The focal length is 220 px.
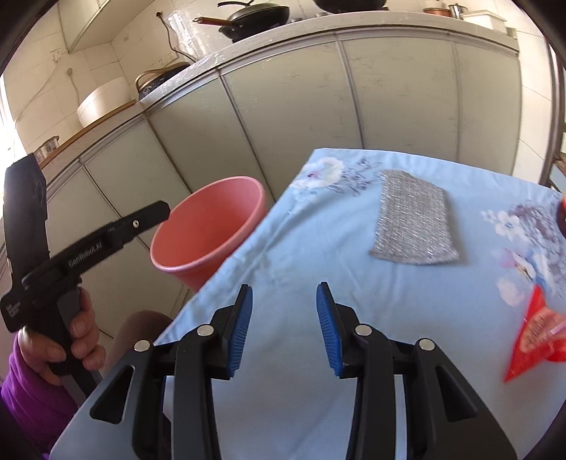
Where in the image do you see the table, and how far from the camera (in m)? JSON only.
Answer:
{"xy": [283, 248], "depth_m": 0.249}

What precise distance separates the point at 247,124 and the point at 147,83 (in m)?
0.556

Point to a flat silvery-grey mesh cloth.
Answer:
(414, 226)

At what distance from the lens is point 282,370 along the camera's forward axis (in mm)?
153

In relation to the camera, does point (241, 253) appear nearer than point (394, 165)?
Yes

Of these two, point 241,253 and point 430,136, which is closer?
point 241,253

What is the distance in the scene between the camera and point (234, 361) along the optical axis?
70 millimetres

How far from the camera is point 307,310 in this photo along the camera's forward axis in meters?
0.188

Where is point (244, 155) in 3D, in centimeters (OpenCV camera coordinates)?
(-15.1, -29.7, 78.9)

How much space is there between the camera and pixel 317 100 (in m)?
0.598

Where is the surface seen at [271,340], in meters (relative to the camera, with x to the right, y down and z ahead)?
(-0.011, 0.095, 0.176)

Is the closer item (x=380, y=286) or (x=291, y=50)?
(x=380, y=286)

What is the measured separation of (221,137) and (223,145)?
38 millimetres

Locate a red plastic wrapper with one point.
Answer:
[534, 336]

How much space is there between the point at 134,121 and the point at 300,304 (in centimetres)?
89.2

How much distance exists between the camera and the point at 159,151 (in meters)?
0.766

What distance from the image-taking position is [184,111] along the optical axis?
0.665 metres

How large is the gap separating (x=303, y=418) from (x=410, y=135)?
31.80 inches

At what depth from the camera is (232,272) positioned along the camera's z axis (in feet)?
0.777

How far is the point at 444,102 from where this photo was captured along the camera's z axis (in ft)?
1.580
